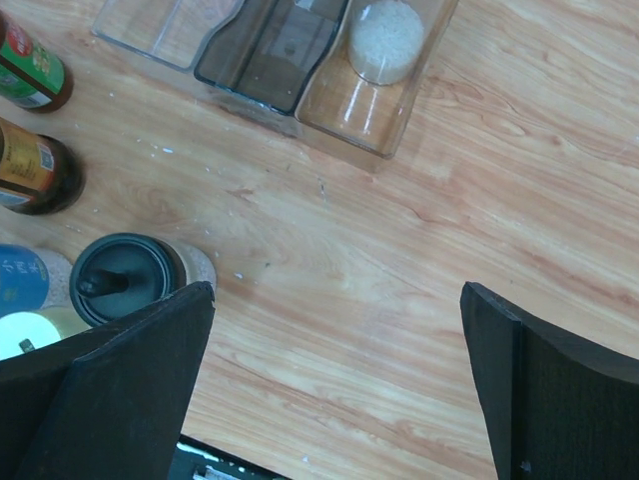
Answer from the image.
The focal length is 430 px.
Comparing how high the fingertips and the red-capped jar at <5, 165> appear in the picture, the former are lower.
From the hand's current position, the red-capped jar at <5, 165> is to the left.
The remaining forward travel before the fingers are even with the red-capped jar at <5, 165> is 5 inches.
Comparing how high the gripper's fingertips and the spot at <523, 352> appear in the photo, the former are higher.
